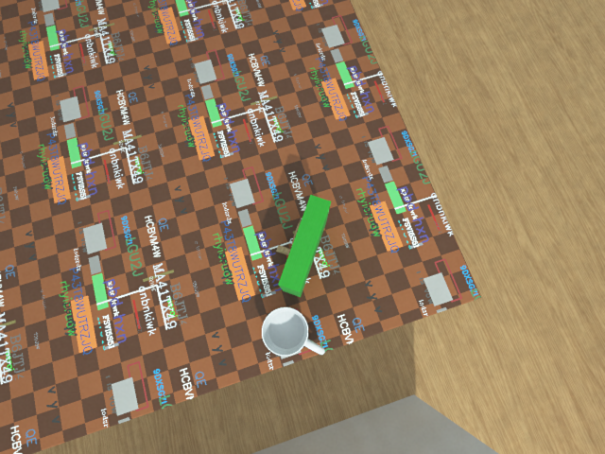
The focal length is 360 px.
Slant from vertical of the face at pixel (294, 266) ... 90°
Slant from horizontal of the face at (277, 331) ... 0°
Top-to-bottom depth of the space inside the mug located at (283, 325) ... 2.2 in
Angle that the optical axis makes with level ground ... 76°
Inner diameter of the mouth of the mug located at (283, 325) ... 2.7 in
